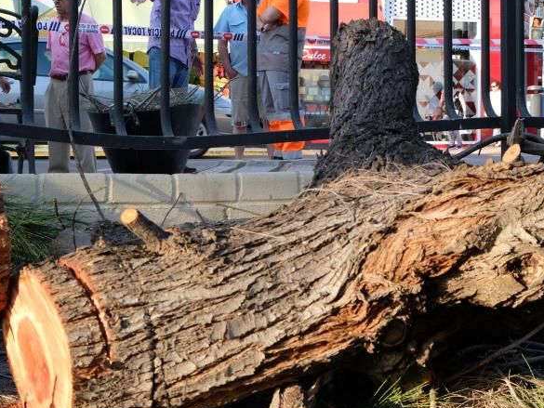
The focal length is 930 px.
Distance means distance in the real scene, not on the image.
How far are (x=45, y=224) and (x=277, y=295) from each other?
1.37 meters

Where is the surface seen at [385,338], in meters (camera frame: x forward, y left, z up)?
(2.31, -0.28, -0.33)

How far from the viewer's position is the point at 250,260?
2352 mm

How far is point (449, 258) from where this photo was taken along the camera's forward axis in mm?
2198

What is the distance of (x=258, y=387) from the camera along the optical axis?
2268 mm

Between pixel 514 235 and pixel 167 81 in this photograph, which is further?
pixel 167 81

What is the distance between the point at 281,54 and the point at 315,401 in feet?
11.2

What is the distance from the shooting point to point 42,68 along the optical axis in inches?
472

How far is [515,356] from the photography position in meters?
2.85

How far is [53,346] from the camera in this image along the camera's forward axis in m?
2.22

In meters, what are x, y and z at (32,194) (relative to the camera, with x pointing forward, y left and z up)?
(3.49, 0.91, 0.04)

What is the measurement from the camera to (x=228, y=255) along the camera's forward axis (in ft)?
7.77

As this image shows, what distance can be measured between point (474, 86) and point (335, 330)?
16.3 meters

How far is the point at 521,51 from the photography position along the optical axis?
14.2ft

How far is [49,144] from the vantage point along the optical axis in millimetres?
5067

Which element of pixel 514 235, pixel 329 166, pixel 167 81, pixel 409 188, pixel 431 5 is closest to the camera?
pixel 514 235

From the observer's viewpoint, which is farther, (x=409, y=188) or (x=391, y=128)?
(x=391, y=128)

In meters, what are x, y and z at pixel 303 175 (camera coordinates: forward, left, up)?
(3.95, -0.13, 0.12)

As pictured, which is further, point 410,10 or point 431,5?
point 431,5

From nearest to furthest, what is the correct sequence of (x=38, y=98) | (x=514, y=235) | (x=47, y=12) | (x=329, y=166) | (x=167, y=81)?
(x=514, y=235), (x=329, y=166), (x=167, y=81), (x=38, y=98), (x=47, y=12)

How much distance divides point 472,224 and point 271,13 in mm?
3830

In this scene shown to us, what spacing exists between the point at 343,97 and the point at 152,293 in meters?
1.47

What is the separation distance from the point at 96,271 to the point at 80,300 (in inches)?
3.9
